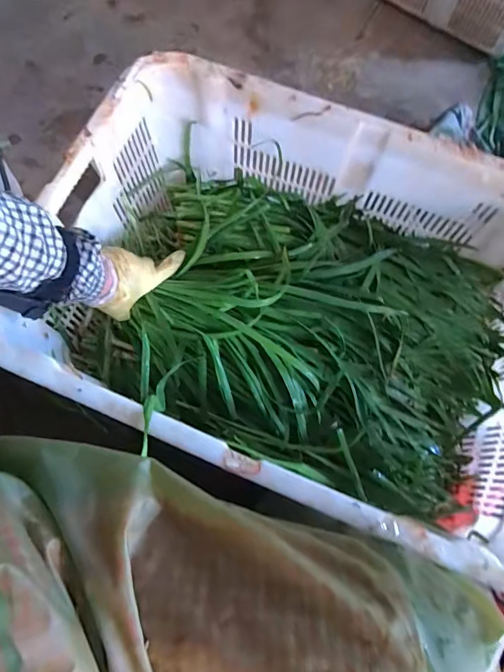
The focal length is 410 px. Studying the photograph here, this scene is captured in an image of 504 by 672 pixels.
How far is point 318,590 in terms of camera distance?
0.883 ft

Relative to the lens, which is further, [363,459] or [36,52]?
[36,52]

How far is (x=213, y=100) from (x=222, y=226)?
0.17 metres

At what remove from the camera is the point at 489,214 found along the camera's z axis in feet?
1.90

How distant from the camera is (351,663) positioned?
0.25 m

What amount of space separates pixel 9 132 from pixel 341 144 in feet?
2.70

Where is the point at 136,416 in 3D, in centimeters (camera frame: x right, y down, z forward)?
(-11.8, 8.2, 41.0)

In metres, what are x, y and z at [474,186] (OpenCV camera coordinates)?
(0.292, -0.197, 0.548)

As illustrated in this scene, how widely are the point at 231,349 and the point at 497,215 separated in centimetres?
41.0

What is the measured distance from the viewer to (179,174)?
719 mm

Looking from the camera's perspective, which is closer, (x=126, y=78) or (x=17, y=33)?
(x=126, y=78)

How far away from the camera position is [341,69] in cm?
106.6

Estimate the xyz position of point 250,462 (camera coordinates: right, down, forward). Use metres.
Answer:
(-0.002, 0.126, 0.401)

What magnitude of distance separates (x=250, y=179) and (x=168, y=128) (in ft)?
0.50

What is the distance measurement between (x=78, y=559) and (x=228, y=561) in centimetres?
10.9

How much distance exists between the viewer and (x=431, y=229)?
0.65 metres

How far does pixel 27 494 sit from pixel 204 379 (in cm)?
28.2

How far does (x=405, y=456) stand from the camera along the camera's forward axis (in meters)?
0.57

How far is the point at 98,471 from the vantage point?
12.98 inches

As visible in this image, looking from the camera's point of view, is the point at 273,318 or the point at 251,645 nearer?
the point at 251,645

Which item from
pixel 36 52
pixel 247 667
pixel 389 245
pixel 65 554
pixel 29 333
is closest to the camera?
pixel 247 667

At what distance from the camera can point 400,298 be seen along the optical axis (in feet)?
2.06

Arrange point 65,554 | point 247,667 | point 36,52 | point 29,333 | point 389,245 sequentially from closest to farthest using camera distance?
point 247,667
point 65,554
point 29,333
point 389,245
point 36,52
